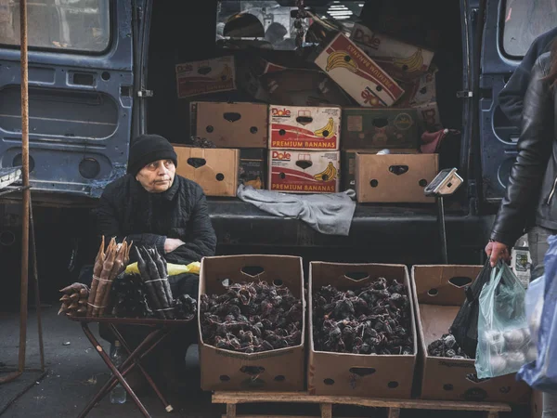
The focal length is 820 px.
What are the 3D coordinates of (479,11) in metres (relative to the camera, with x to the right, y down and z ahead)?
(1.34, -1.32, 5.49)

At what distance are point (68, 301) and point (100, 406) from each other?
72cm

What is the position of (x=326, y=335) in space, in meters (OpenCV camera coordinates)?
(0.25, 0.65, 4.23)

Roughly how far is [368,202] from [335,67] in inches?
51.9

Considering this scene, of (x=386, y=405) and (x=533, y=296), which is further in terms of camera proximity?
(x=386, y=405)

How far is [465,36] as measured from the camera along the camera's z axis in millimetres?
5590

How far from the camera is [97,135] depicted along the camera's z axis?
5637mm

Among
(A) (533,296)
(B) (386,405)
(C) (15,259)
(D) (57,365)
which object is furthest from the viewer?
(C) (15,259)

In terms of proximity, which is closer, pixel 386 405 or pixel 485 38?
pixel 386 405

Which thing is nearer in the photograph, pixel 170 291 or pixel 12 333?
pixel 170 291

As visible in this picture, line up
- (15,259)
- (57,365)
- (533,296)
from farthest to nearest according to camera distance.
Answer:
1. (15,259)
2. (57,365)
3. (533,296)

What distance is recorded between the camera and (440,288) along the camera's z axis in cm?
475

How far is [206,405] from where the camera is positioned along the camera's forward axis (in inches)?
178

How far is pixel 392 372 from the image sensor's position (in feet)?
13.0

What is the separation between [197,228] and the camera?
488 centimetres

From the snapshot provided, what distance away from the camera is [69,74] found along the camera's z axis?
5.57m

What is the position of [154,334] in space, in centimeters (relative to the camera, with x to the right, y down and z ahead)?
(-62, 63, 410)

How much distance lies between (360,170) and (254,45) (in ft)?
7.69

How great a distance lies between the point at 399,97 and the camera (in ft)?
22.0

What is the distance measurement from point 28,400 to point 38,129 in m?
1.95

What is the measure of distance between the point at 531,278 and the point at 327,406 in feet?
4.07

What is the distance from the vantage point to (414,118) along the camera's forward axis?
650cm

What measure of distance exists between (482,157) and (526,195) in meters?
2.19
